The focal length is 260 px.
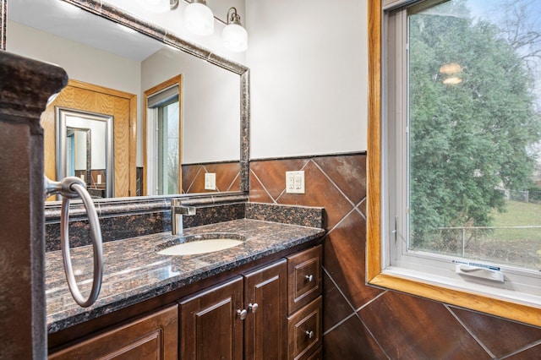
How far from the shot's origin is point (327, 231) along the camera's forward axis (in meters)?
1.38

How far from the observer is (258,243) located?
3.53ft

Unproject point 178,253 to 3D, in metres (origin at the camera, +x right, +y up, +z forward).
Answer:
(-0.41, -0.33, 1.16)

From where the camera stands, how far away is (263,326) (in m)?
1.01

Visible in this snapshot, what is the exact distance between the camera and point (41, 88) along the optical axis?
331 millimetres

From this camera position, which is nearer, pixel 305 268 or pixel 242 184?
pixel 305 268

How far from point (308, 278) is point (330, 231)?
27 centimetres

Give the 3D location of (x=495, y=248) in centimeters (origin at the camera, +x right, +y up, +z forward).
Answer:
(89, -27, 103)

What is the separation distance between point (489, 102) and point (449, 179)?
1.10 ft

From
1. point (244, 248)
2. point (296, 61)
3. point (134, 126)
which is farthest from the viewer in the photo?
point (296, 61)

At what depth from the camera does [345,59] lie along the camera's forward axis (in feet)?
4.32

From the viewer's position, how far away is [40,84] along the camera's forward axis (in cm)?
33

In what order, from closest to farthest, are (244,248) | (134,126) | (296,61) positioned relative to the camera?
(244,248) < (134,126) < (296,61)

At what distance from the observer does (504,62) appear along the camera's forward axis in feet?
3.33

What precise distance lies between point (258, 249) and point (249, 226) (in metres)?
0.45

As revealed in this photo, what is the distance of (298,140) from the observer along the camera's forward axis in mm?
1479

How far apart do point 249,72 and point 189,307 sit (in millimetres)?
1429

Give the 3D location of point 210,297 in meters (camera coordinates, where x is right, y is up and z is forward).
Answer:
(-0.19, -0.37, 0.82)

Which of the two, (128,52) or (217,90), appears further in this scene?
(217,90)

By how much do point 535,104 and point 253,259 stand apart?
1172mm

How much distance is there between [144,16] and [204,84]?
0.43m

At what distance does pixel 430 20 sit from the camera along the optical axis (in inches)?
46.0
